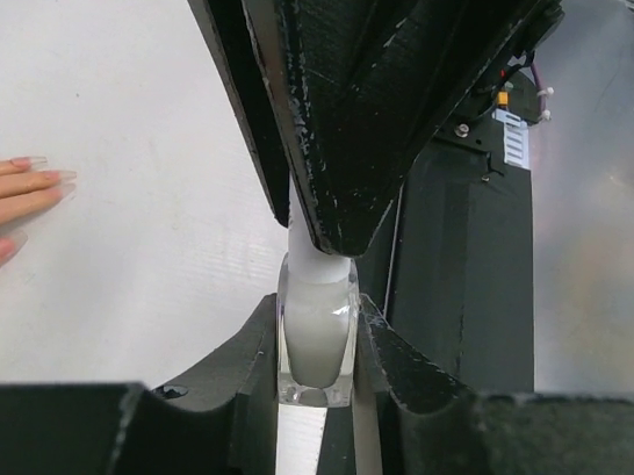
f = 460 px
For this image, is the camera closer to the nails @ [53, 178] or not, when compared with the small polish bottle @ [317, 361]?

nope

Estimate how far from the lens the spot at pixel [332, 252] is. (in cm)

Measured from the camera, the spot at pixel [332, 252] is 10.7 centimetres away.

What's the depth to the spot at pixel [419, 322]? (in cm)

From the lens, the spot at pixel [419, 322] is about 36.9 centimetres away.

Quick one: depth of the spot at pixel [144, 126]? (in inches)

Relative to the camera, the spot at pixel [144, 126] sits at a depth of 15.4 inches.

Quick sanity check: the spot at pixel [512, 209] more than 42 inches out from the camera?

nope

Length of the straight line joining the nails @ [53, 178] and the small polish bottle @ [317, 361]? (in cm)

Between the nails @ [53, 178] and the small polish bottle @ [317, 361], the distance is 31.7 centimetres.

